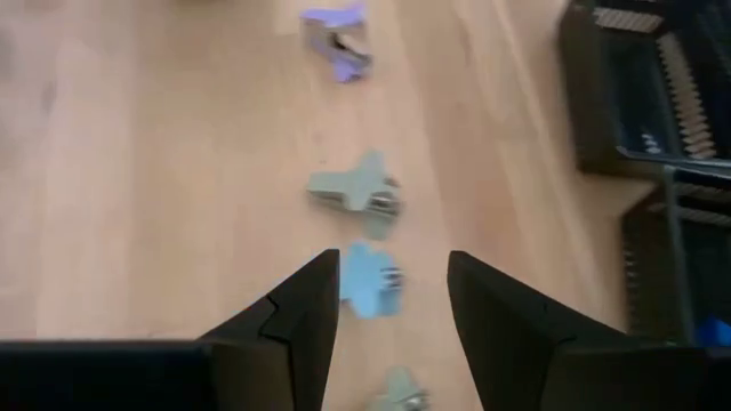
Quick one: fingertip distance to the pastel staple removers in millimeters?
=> 74
